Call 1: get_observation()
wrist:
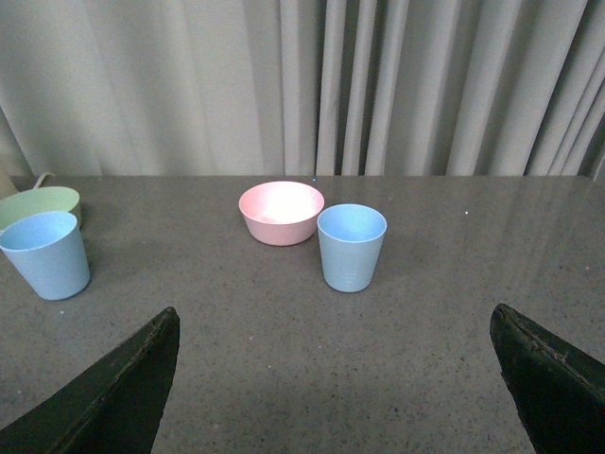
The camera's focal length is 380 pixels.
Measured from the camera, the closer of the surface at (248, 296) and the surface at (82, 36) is the surface at (248, 296).
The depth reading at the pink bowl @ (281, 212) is 59.2 cm.
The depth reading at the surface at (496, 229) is 56.1 cm.
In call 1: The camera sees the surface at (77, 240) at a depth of 42.2 cm.
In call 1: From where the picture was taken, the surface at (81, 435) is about 6.1 cm away.
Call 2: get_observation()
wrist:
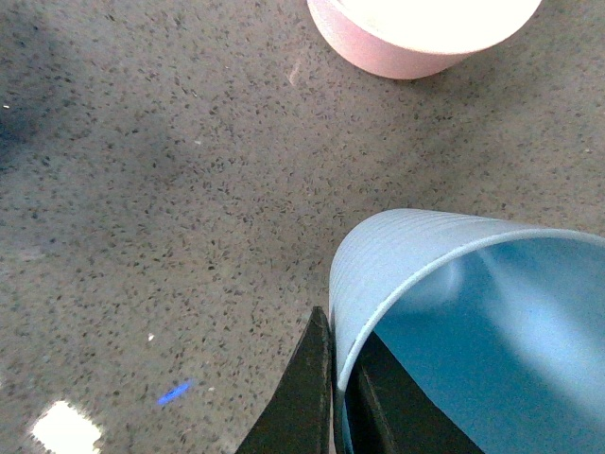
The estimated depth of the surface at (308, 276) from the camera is 18.1 cm.
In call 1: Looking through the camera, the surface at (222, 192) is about 66.9 cm away.
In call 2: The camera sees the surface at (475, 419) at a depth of 12.1 cm.
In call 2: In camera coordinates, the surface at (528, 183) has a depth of 20.8 cm.
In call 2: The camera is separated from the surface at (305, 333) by 8.6 cm.
